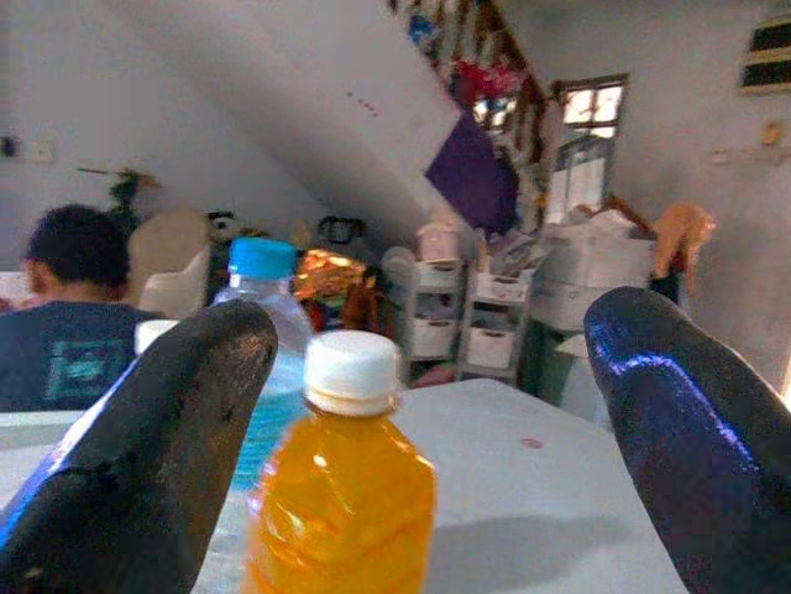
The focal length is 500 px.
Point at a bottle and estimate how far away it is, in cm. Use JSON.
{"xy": [340, 496], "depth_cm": 14.6}
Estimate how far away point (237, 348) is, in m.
0.082
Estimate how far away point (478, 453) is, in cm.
53.3
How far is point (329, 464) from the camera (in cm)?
15.0
